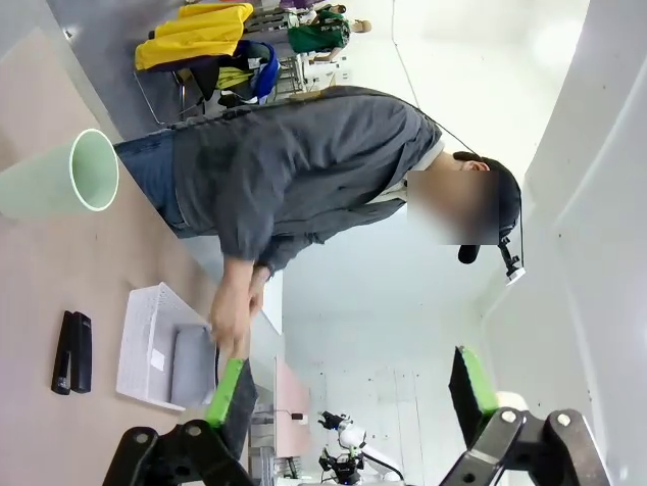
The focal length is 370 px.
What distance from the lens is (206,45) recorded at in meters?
1.739

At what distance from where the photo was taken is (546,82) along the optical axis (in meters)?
3.293

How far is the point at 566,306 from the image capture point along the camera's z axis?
194.3cm

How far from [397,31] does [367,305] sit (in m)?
3.127

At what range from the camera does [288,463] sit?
208.8 cm

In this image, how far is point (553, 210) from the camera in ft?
6.801

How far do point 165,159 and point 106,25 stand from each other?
147.6cm

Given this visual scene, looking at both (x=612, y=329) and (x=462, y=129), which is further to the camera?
(x=462, y=129)

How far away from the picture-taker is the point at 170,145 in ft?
2.743

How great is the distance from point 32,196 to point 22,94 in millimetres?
192

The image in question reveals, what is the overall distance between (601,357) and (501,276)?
4.487 ft

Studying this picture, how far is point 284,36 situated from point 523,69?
262.5cm

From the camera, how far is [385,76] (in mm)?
3799

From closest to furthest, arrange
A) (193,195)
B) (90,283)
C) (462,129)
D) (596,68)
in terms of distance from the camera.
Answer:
(90,283) → (193,195) → (596,68) → (462,129)

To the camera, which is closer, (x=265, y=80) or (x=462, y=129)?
(x=265, y=80)

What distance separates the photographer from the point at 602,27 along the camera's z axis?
1.235 metres

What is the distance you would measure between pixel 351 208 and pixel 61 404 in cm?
77.2

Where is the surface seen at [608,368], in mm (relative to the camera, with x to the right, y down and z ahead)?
(1540, 666, 1489)

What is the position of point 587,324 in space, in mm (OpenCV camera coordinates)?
(1522, 460, 1718)

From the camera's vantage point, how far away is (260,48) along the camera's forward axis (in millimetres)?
2325

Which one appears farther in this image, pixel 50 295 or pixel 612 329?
pixel 612 329

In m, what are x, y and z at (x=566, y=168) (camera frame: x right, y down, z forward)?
(1.475, -0.456, 1.878)

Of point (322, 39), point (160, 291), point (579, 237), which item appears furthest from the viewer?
point (322, 39)
